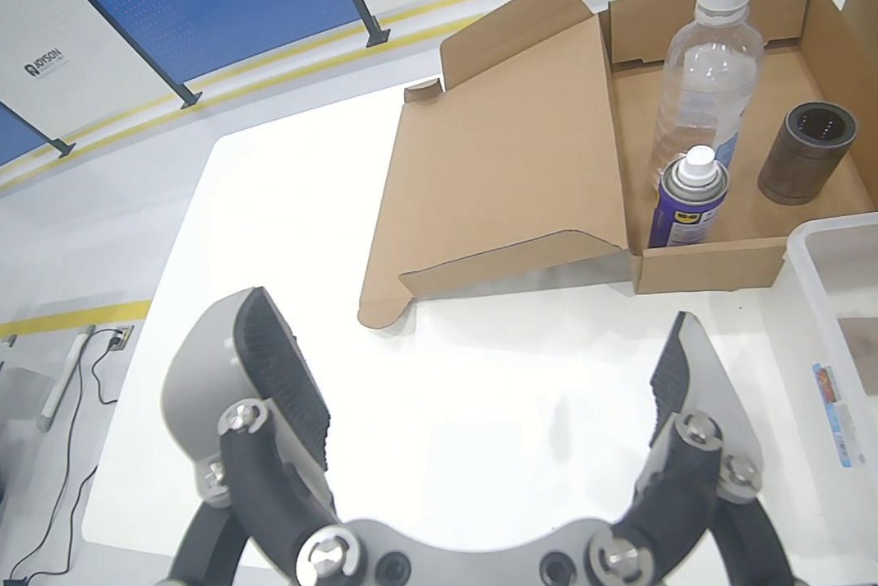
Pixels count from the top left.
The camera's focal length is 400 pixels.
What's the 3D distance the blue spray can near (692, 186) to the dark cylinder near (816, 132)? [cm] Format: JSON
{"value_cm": 15.0}

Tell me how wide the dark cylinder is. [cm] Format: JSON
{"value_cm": 5.1}

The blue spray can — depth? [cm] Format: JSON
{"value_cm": 26.0}

